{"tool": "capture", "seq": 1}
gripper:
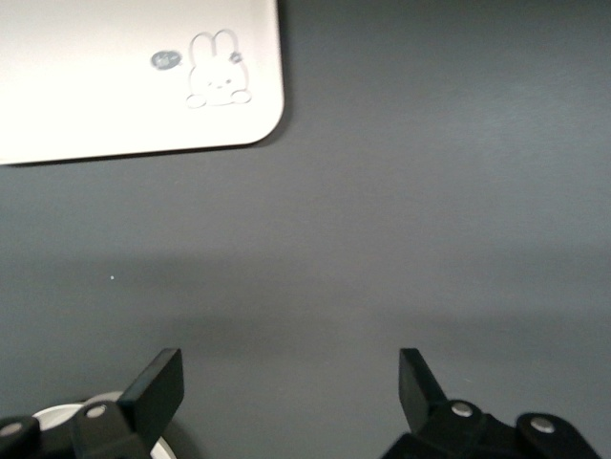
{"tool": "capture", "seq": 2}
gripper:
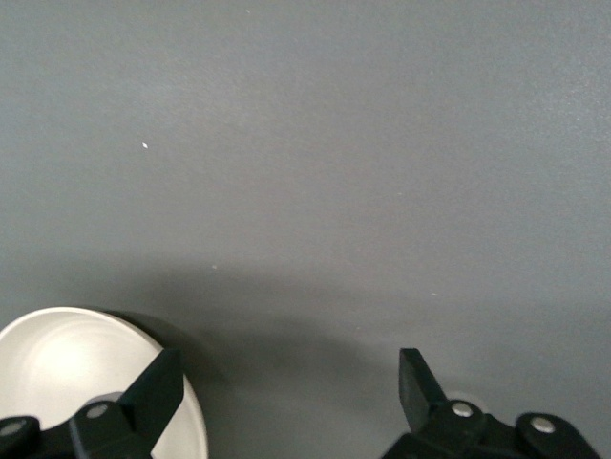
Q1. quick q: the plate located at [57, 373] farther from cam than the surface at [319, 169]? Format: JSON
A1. {"result": true}

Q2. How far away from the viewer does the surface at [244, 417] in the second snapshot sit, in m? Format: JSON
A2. {"result_m": 0.272}

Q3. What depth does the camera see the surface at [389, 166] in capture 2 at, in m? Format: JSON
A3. {"result_m": 0.234}

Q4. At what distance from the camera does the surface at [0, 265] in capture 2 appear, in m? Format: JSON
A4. {"result_m": 0.306}

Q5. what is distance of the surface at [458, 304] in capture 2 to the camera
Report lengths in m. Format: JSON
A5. {"result_m": 0.233}

